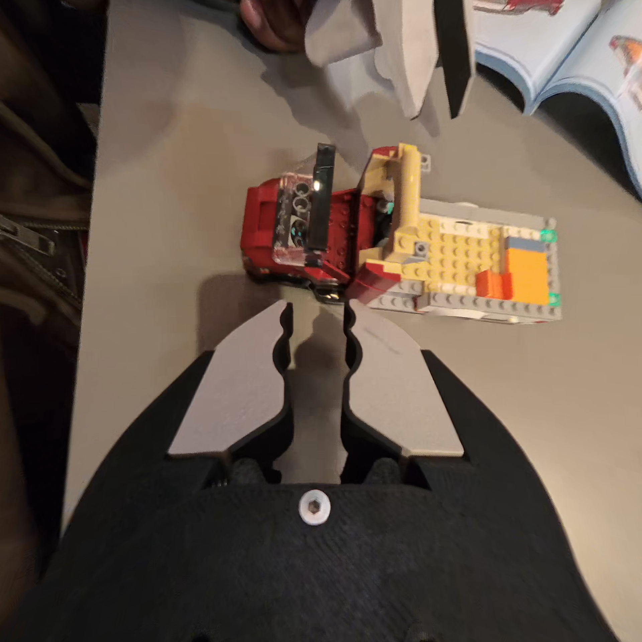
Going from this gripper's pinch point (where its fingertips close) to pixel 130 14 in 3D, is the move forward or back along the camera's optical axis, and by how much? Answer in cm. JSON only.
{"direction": "forward", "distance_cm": 3.8}

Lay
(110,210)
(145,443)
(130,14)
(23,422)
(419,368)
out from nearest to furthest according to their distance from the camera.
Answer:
1. (145,443)
2. (419,368)
3. (23,422)
4. (110,210)
5. (130,14)

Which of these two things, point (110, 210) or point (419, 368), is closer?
point (419, 368)

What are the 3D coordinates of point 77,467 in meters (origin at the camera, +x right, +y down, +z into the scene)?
(-0.125, 0.075, 0.139)

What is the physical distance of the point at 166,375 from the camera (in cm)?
15.2

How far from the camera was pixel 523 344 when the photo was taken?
182 mm

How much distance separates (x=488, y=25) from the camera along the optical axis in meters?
0.205

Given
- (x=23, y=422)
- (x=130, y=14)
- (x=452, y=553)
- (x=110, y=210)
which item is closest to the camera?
(x=452, y=553)

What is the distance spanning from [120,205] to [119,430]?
13.0cm

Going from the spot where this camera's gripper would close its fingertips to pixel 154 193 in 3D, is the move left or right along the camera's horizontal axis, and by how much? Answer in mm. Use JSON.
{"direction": "left", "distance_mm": 102}

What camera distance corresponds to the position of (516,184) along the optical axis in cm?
20.0

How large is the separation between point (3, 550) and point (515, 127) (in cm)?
38.6

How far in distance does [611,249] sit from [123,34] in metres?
0.376

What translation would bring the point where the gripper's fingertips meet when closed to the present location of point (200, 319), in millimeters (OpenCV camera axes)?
(-70, 8, 14)

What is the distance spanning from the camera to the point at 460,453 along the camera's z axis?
2.47 inches

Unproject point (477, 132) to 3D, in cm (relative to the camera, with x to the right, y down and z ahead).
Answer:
(11.8, -14.2, 20.3)

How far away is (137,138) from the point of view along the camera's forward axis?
17.0 cm

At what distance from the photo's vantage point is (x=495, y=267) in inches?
6.39

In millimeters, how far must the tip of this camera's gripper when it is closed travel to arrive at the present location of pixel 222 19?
221

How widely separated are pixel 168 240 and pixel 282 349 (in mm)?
116

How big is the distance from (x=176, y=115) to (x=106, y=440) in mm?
201

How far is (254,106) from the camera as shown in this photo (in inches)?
7.23

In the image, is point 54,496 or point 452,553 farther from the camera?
point 54,496

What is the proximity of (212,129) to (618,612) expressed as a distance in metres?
0.392

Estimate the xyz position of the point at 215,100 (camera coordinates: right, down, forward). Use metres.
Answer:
(-0.071, -0.148, 0.181)

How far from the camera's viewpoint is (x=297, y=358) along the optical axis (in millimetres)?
162
